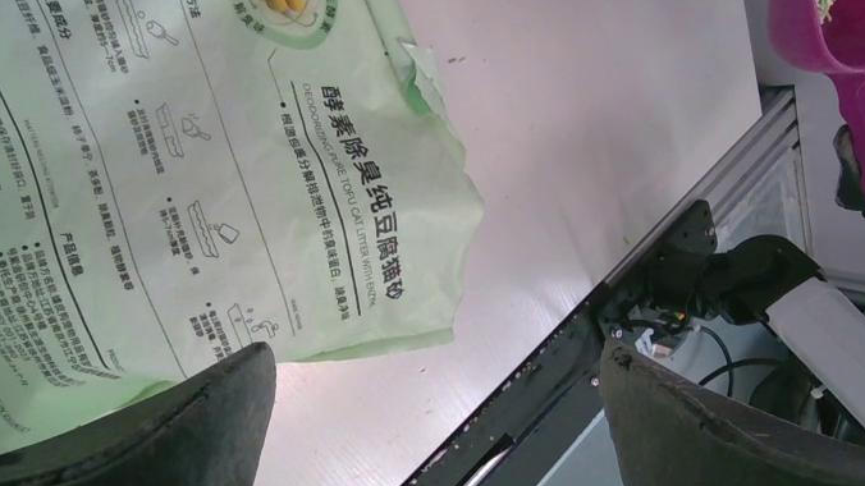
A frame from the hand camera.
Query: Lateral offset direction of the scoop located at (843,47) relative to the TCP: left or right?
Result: right
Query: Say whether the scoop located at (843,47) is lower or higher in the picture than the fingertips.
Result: higher
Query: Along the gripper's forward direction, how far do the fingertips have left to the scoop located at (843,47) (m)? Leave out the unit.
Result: 0.203
